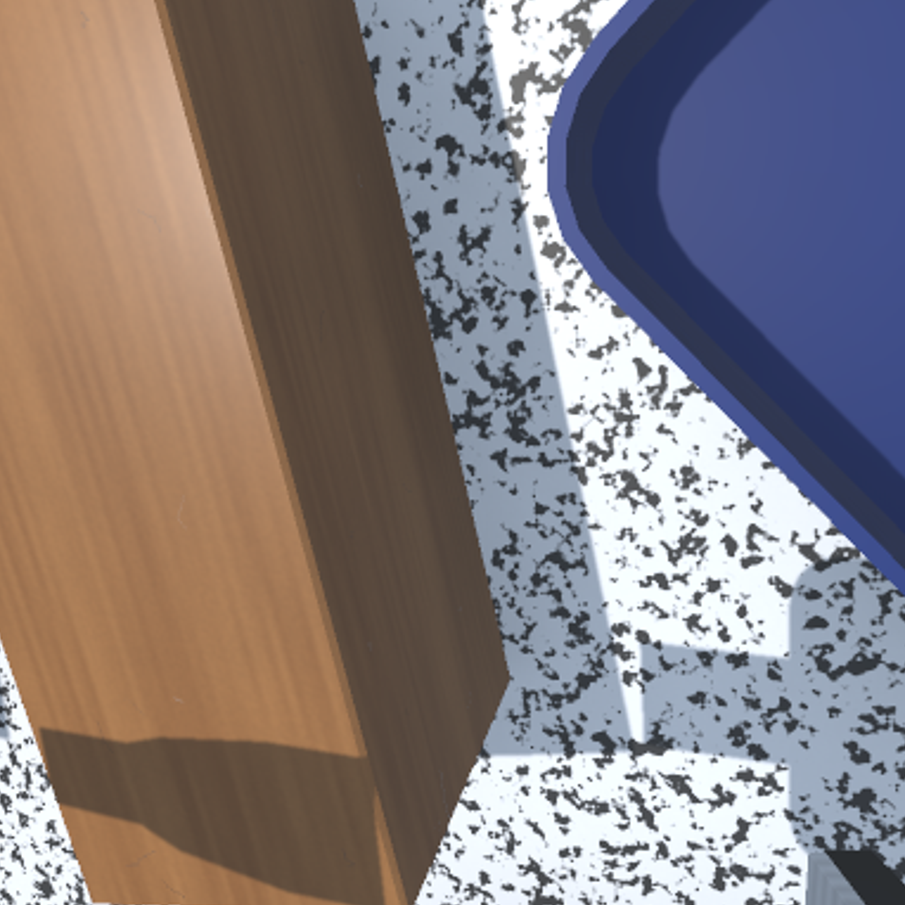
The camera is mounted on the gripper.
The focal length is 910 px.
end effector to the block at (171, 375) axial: 0.010 m
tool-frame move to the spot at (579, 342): right 0.034 m; up 0.055 m; forward 0.053 m
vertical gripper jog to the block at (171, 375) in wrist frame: up 0.051 m
